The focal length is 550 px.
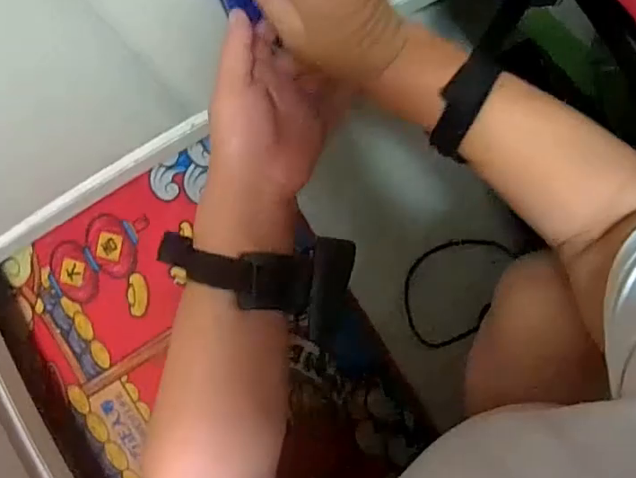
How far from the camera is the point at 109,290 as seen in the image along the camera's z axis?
2.482 feet

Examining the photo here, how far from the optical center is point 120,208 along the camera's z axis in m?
0.765

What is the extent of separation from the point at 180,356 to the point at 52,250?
1.749ft

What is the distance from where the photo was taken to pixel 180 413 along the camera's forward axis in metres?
0.328

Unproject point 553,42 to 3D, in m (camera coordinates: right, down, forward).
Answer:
(0.245, -0.195, 0.504)

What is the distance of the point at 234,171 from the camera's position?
0.354 meters

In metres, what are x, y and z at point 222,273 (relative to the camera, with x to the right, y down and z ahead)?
(-0.061, 0.022, 0.349)

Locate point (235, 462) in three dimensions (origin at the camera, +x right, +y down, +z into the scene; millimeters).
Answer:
(-50, 145, 333)

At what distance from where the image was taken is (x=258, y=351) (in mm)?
352

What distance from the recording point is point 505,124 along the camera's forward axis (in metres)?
0.333

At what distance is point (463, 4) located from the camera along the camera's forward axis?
2.235 feet

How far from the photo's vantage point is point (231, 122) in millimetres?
355

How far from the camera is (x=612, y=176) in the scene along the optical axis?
310 mm
